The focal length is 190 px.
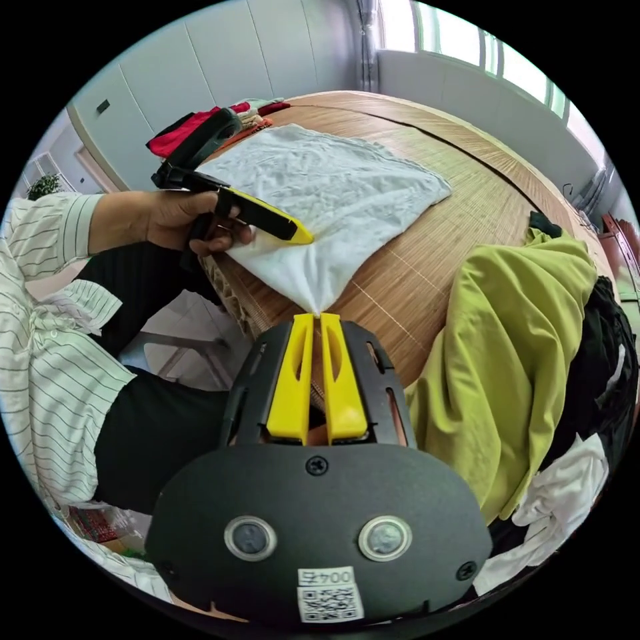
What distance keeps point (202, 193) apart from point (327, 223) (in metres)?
0.15

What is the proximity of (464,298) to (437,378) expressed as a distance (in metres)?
0.08

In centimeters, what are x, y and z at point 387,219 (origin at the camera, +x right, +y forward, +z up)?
(8.8, 21.5, 14.0)

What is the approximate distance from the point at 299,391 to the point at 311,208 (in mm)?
251

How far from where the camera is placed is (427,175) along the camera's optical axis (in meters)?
0.24

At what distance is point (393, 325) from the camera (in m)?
0.19

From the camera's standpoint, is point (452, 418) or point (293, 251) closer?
point (452, 418)

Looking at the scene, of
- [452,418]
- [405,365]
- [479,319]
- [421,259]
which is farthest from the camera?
[421,259]

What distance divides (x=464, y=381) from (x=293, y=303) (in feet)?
0.58

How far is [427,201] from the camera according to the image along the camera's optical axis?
226 millimetres

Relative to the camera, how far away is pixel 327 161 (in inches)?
11.00

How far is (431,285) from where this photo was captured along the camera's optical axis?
0.20 metres

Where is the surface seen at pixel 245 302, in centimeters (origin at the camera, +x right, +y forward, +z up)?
(-9.3, 21.5, 2.7)

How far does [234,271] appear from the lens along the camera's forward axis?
229 mm

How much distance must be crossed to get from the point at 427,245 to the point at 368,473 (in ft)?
0.87

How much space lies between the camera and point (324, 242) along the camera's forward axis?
210mm

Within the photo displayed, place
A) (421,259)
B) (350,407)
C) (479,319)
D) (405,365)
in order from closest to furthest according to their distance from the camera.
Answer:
(350,407), (479,319), (405,365), (421,259)

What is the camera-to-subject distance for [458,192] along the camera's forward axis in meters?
0.26

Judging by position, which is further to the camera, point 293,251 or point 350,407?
point 293,251

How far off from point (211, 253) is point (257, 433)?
253 millimetres

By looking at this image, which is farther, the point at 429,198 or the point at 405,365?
the point at 429,198

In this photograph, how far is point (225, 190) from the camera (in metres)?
0.15

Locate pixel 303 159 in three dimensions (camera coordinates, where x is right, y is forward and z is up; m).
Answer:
(-0.037, 0.287, 0.333)
